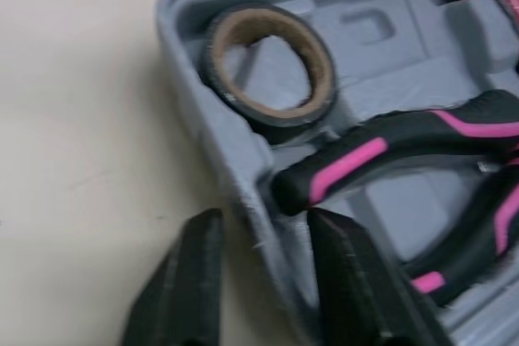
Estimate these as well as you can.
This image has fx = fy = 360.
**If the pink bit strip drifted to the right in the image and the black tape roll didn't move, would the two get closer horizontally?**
no

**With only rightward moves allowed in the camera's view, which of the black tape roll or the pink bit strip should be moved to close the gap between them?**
the black tape roll

